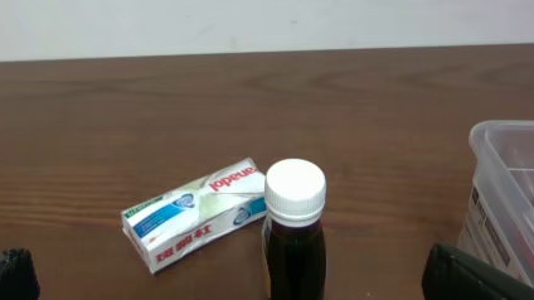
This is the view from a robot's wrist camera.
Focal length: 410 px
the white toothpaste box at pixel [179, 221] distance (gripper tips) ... 198 mm
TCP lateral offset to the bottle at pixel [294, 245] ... 37 mm right
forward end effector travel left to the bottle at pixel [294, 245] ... 82 mm
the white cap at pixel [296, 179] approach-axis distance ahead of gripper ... 94 mm
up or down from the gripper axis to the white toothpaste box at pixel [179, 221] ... down
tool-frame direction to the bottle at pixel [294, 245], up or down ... down
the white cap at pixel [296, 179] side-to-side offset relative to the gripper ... 37 mm right
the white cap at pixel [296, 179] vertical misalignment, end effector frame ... 39 mm down
